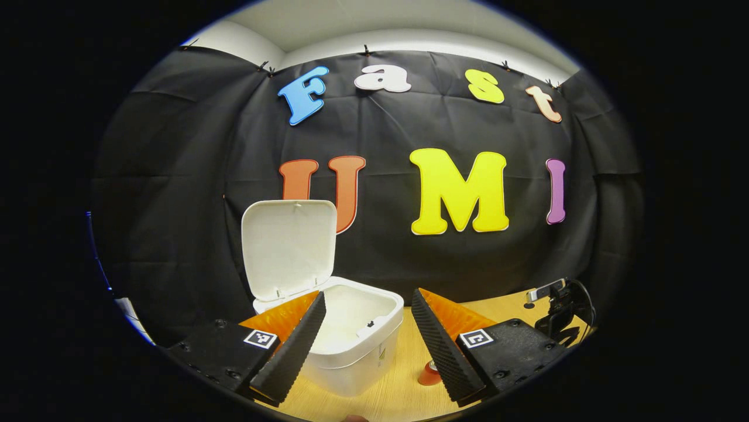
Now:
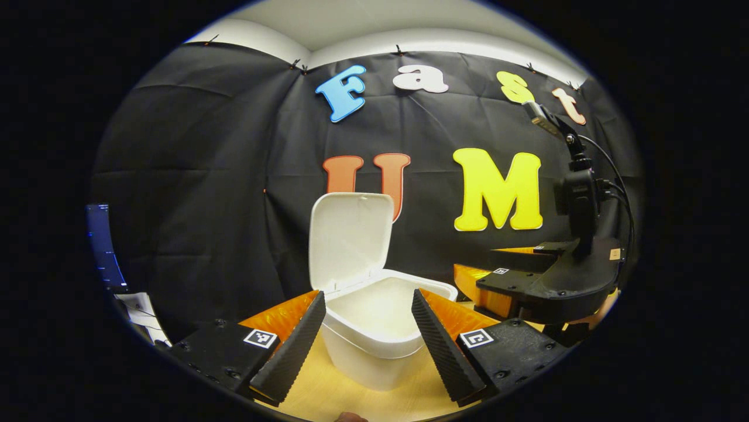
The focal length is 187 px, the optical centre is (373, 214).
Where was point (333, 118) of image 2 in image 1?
[292, 121]
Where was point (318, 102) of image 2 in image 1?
[279, 105]
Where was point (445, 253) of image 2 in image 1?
[403, 258]
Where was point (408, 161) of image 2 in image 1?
[363, 164]
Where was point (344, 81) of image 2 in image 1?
[306, 83]
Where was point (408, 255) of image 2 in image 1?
[365, 261]
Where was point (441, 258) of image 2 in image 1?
[400, 263]
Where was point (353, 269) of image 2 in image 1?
[297, 278]
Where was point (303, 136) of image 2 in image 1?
[262, 140]
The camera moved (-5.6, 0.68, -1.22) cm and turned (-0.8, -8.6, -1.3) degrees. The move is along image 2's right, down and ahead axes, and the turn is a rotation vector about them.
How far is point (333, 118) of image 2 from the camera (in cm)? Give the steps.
Same point in image 1: (292, 121)
Lens distortion: too large to triangulate
Depth: about 64.5 cm
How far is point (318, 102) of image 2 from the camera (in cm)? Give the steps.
Same point in image 1: (279, 105)
Lens distortion: too large to triangulate
Depth: about 66.2 cm
